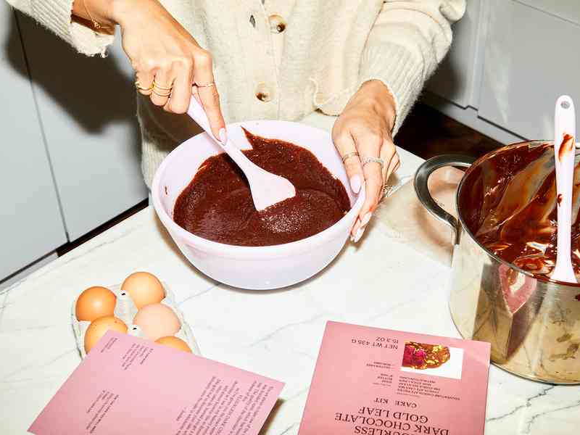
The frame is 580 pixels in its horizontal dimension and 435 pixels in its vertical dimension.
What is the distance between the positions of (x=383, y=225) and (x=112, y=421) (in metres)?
0.51

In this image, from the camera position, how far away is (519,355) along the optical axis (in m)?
0.78

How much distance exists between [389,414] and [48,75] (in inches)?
56.4

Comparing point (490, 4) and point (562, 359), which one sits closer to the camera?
point (562, 359)

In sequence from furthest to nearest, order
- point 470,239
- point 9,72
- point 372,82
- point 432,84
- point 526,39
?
point 432,84 > point 526,39 > point 9,72 > point 372,82 > point 470,239

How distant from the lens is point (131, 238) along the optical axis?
1.03 m

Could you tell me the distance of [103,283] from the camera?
0.96 metres

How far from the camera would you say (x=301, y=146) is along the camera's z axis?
1.02 metres

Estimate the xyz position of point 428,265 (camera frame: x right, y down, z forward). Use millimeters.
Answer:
(202, 70, 986)

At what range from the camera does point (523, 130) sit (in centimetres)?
253

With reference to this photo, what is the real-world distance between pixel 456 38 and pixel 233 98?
5.15ft

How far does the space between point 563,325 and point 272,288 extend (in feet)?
1.20

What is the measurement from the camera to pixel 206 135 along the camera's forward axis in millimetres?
995

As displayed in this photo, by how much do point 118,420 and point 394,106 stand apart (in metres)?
0.66

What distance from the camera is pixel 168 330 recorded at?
2.80 ft

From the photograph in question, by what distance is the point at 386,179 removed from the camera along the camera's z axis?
0.98 meters

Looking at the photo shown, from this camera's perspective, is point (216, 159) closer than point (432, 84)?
Yes

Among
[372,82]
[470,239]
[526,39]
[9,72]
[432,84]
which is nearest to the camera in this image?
[470,239]

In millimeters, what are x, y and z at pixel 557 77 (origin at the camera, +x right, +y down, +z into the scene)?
(909, -477, 2296)

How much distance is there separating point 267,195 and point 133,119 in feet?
4.01

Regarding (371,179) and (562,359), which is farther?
(371,179)

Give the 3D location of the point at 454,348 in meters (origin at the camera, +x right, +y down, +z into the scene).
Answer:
(0.20, 0.16, 0.82)

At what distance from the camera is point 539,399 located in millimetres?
805
